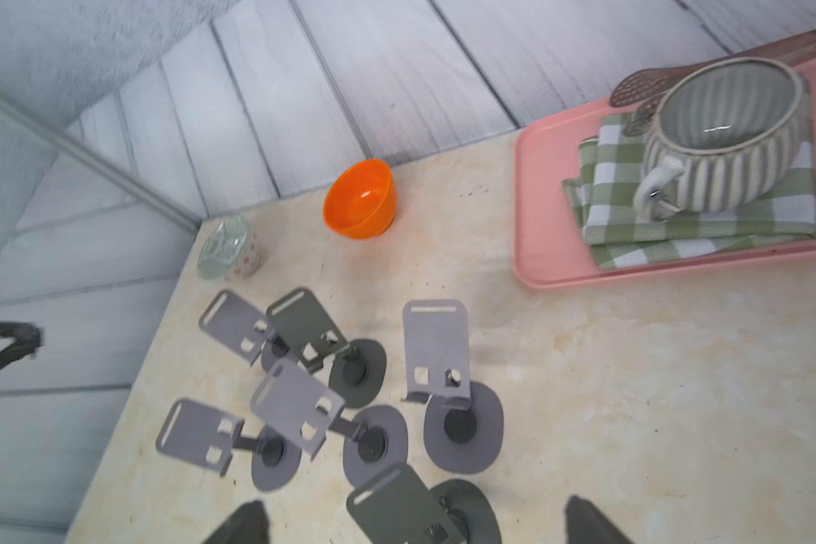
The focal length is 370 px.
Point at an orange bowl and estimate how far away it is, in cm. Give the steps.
Location: (362, 197)
Opposite edges: (360, 162), (360, 240)
Size in pixels = 240 − 162 = 78 px
Physical size ≈ 11.0 cm
Distance from the camera = focal length × physical size / size in pixels = 370 × 11.0 / 78 = 52.2 cm
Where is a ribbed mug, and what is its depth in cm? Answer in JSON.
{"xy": [725, 139], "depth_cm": 28.2}
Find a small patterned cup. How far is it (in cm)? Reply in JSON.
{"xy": [230, 248], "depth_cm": 61.3}
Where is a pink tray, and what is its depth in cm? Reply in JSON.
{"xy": [542, 206], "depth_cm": 41.6}
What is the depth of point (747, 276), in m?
0.30
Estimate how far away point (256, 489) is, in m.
0.45
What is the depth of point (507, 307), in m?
0.39
